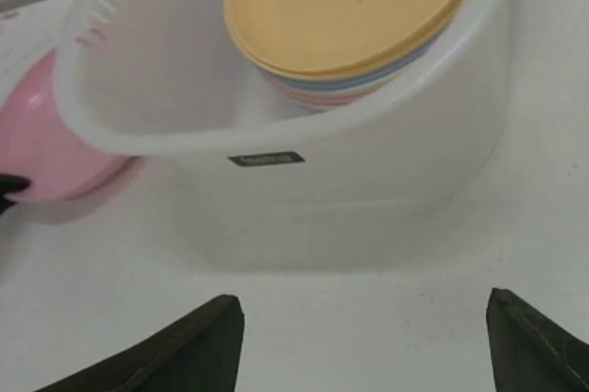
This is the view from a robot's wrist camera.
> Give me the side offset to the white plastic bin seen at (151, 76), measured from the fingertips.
15.8 centimetres left
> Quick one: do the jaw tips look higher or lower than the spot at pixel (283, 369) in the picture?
higher
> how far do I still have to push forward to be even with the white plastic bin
26.9 centimetres
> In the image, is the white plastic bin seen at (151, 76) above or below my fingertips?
above
